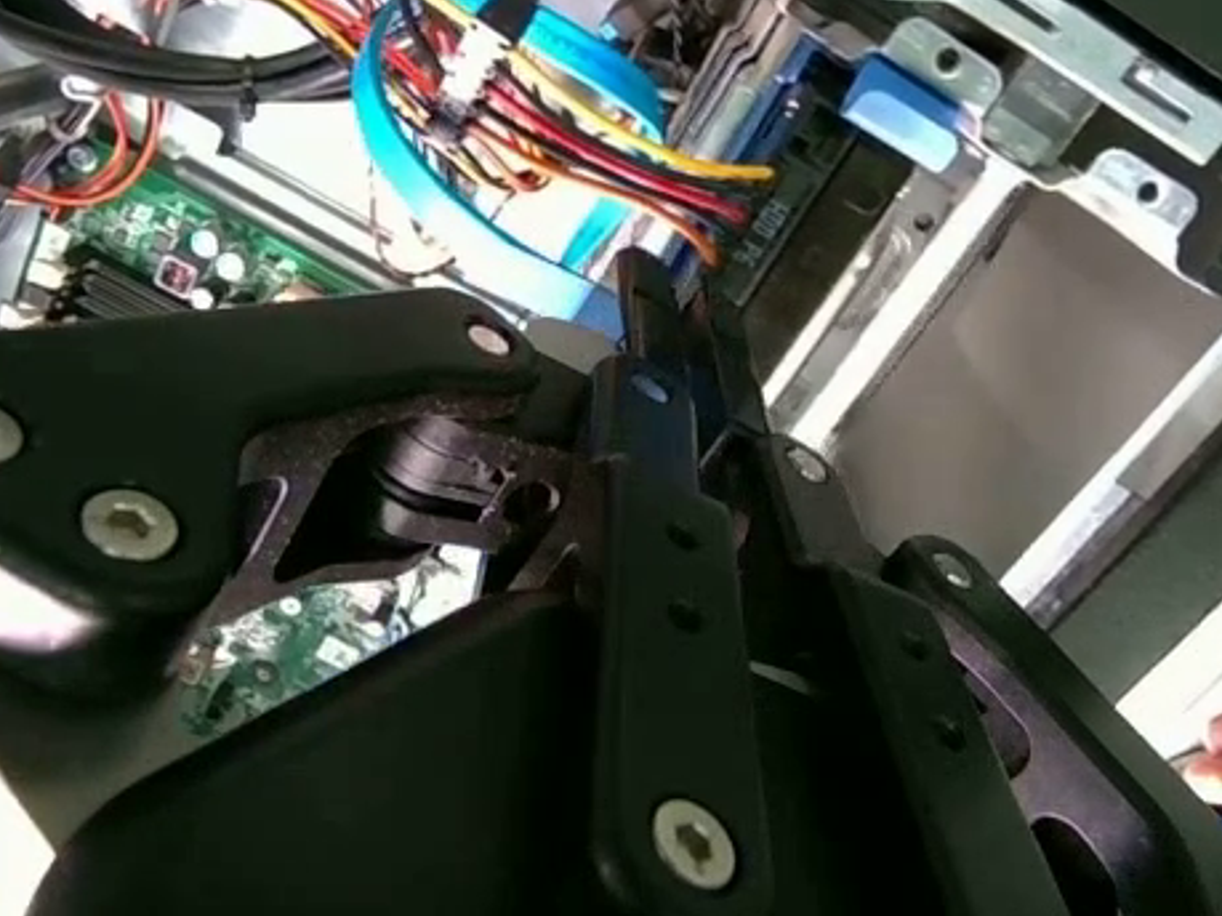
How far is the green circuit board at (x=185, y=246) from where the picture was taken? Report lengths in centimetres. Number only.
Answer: 31.8
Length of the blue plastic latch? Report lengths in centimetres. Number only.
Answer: 1.8
